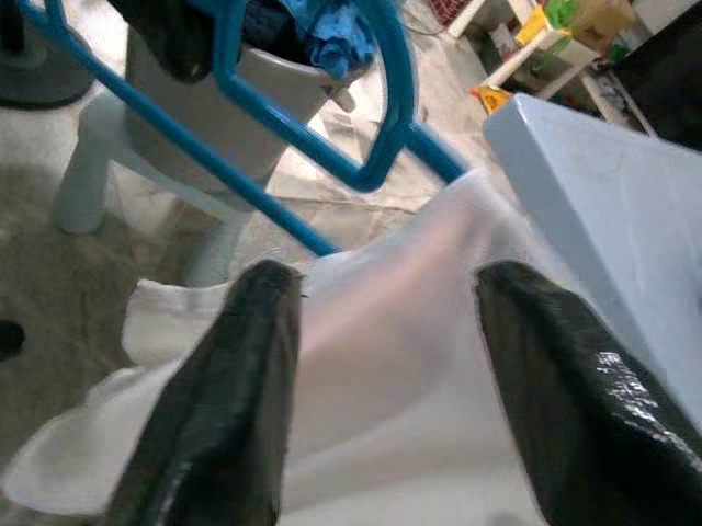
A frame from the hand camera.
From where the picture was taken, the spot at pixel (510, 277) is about 8.4 cm away.
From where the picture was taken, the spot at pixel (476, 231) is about 12.5 cm away.
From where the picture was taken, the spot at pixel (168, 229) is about 96.9 cm away.
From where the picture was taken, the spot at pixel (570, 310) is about 7.2 cm away.
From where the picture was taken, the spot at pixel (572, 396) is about 6.2 cm away.
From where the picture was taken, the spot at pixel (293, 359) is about 8.7 cm away.
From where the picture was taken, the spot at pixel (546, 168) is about 38.8 cm away.
